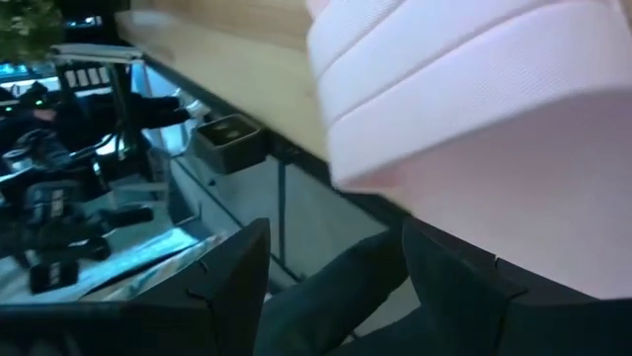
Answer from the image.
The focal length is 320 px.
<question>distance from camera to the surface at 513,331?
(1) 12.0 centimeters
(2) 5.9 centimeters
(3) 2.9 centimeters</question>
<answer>2</answer>
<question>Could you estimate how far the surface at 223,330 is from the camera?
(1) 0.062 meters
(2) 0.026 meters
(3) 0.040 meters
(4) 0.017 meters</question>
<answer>1</answer>
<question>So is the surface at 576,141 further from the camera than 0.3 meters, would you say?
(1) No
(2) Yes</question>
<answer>1</answer>
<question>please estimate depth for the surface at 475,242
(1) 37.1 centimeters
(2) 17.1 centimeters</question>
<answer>2</answer>
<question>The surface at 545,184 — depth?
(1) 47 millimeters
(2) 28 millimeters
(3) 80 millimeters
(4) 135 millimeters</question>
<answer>4</answer>
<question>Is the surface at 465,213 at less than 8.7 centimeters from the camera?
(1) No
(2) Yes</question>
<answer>1</answer>
